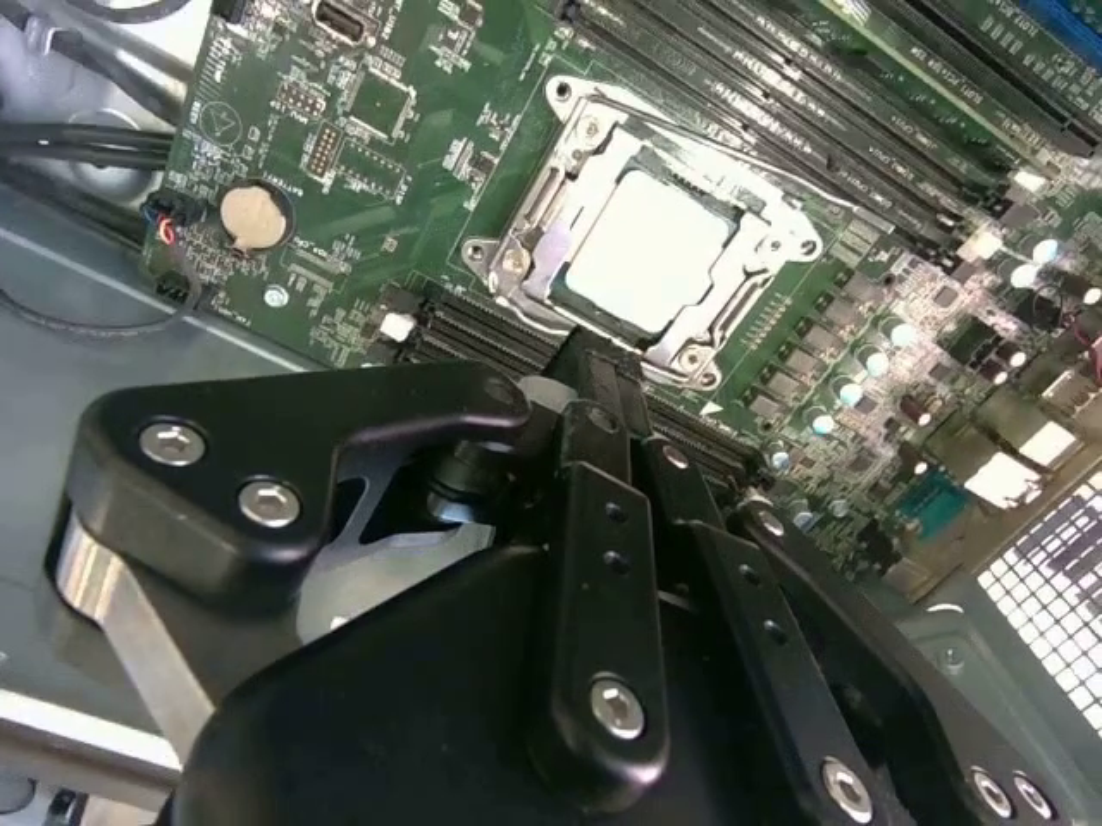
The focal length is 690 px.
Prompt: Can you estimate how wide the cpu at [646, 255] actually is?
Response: 4.3 cm.

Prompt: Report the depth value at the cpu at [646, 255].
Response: 21.9 cm.

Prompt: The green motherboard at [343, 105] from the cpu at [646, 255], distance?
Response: 10.3 cm.

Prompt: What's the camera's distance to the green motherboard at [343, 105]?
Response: 20.4 cm.

